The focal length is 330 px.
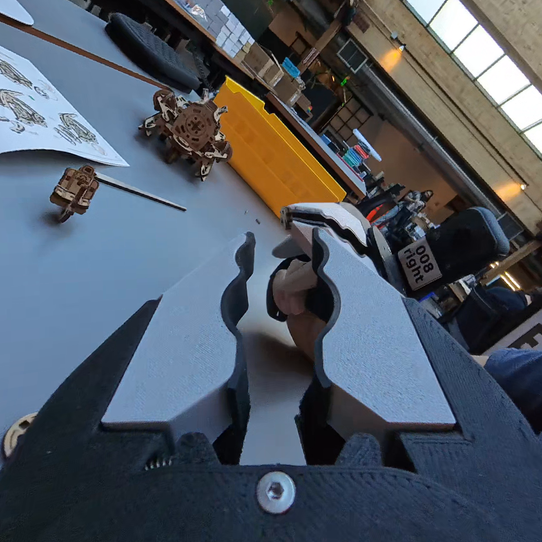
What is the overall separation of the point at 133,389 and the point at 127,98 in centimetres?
49.3

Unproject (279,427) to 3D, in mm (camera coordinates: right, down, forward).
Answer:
(7, 114, 243)

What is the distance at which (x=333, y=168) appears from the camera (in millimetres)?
1679

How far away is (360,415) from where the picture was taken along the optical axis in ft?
0.217

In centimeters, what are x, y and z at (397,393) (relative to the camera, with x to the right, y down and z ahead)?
(2.7, 2.5, 6.8)

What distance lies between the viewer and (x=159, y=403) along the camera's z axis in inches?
2.72

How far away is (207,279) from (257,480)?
0.206 ft

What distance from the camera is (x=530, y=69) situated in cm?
339.3

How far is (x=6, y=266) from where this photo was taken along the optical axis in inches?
7.01

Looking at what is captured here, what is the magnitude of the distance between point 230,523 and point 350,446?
0.023m

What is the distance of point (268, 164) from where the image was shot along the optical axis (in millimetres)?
564

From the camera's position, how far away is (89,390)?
73mm

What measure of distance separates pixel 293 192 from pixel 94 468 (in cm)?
53.8

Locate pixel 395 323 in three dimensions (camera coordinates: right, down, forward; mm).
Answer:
(33, 14, 85)

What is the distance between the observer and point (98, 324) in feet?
0.637

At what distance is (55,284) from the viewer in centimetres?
19.2
